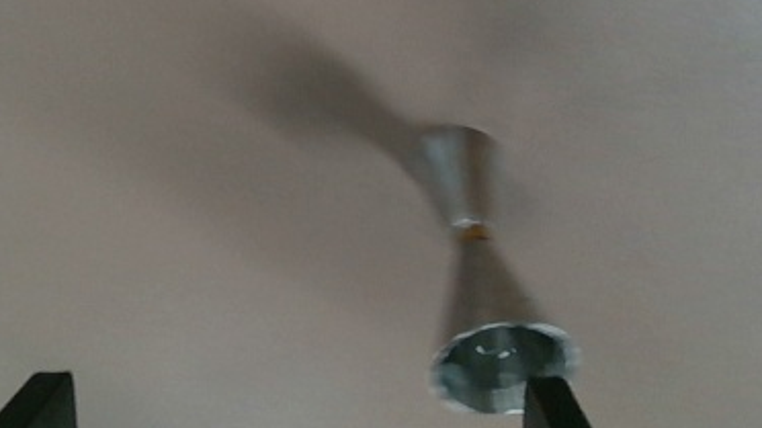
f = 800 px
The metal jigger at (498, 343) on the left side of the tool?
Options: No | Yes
No
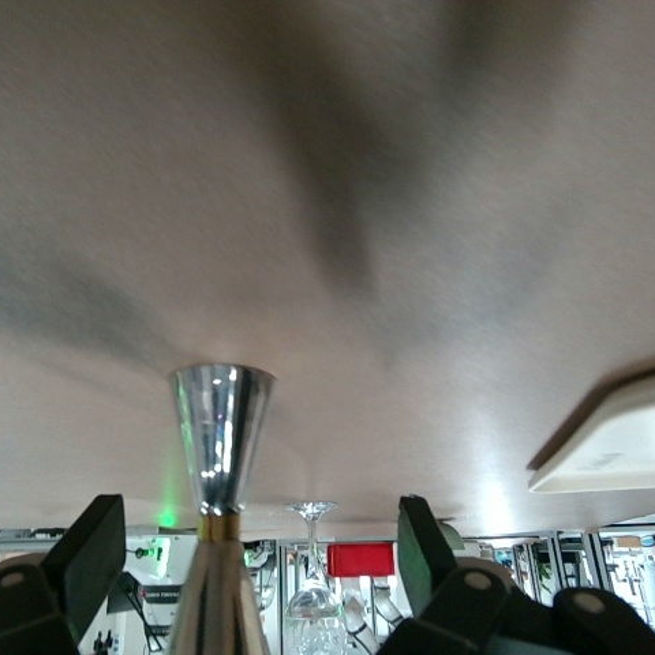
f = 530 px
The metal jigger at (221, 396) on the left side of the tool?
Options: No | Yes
Yes
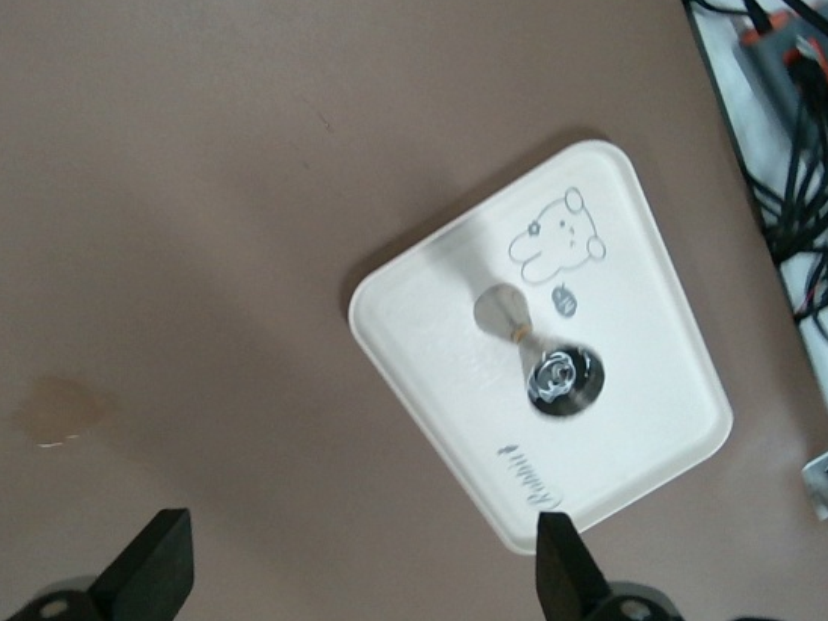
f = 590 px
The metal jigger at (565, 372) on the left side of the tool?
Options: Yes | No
No
